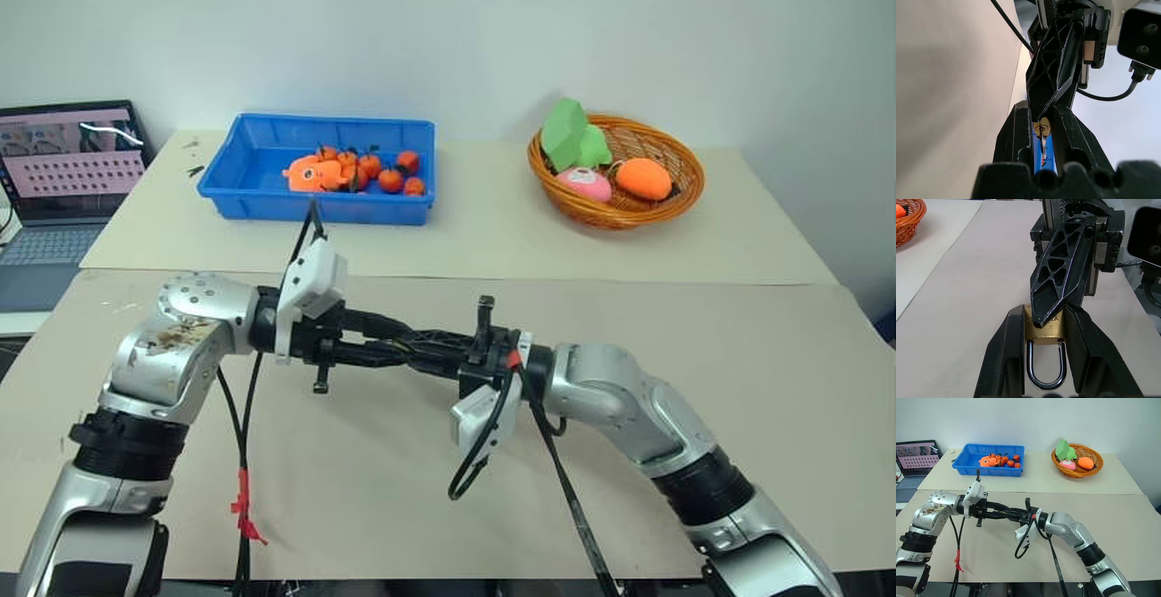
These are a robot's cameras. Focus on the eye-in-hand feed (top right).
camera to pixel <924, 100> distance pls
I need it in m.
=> 0.157 meters
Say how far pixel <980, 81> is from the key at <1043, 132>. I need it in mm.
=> 204 millimeters
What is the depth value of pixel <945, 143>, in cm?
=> 17.8 centimeters
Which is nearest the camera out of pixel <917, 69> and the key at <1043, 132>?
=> The key at <1043, 132>
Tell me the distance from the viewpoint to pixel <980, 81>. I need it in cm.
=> 26.7 centimeters
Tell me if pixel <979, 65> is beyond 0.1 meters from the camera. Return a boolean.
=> True
